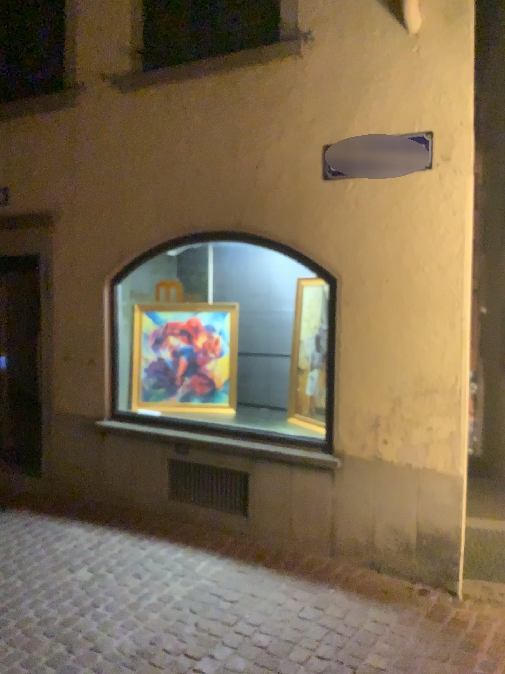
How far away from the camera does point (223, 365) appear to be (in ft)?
15.5

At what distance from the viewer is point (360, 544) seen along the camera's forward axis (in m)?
3.52

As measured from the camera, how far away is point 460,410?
3189 millimetres

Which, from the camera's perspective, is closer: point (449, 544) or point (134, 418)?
point (449, 544)

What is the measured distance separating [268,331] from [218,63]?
2.12 m

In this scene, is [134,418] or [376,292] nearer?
[376,292]

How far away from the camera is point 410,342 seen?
333cm

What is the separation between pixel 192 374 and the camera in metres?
4.78

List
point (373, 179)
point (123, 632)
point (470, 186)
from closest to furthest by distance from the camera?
point (123, 632), point (470, 186), point (373, 179)

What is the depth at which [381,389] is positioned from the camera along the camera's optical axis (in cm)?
343

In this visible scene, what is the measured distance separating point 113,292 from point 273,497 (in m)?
2.01

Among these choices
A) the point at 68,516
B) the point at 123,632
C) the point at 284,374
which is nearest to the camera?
the point at 123,632

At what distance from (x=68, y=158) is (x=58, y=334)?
1.45 m

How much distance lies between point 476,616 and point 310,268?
7.10 ft

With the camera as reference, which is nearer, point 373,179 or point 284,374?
point 373,179

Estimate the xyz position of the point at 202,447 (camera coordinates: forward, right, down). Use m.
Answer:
(4.06, -0.35, 0.84)

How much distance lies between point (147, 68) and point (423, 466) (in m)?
3.36

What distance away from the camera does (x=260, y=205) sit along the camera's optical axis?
12.5 ft

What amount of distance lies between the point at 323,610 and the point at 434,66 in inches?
120

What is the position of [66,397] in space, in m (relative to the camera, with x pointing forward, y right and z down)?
(4.77, -1.56, 0.57)

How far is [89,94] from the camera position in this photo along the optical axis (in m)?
4.48

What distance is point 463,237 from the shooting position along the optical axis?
3143 millimetres

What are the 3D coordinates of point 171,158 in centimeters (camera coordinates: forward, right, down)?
(413, -58, -124)
